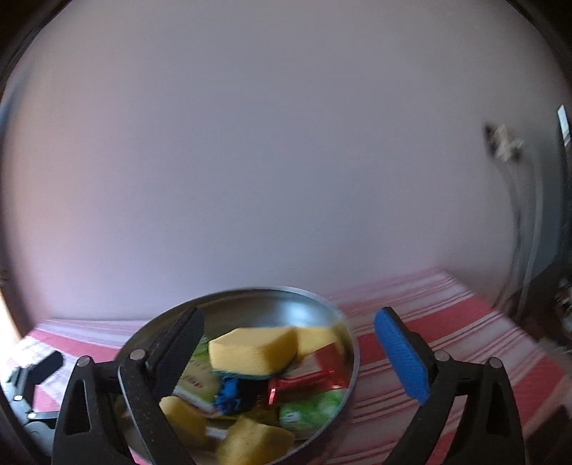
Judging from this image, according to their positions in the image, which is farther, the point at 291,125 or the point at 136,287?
the point at 136,287

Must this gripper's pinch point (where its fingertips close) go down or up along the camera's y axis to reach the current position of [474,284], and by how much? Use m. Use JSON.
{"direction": "down", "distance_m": 0.050}

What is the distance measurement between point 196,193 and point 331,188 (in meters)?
0.182

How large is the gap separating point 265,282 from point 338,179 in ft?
0.587

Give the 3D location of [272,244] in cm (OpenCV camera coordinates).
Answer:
(-2.2, 0.1, 30.3)

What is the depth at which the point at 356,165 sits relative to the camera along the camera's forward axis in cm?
27.0

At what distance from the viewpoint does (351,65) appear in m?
0.224

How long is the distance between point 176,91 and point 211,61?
66mm

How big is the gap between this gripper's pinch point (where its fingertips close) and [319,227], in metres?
0.181

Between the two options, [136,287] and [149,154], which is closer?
[149,154]

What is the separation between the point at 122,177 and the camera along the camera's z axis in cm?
26.5

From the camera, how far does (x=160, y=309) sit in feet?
1.118

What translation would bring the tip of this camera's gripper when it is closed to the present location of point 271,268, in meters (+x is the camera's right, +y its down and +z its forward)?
(-0.026, -0.001, 0.186)

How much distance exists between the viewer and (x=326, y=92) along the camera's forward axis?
9.39 inches

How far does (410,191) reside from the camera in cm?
28.2

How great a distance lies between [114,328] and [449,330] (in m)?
0.578

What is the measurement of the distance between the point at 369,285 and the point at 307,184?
183mm

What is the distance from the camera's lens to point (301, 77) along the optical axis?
0.231 metres

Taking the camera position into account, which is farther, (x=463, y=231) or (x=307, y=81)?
(x=463, y=231)

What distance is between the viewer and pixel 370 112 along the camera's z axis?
24.7 cm

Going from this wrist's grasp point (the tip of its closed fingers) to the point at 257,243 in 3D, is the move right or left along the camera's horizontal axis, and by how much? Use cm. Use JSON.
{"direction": "left", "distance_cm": 4.4}

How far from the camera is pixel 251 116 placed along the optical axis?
0.812 feet

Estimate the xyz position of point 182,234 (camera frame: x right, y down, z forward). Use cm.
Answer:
(-15.4, -1.4, 29.6)

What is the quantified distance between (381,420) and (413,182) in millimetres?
300

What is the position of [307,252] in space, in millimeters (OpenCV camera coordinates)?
(26, 12, 308)
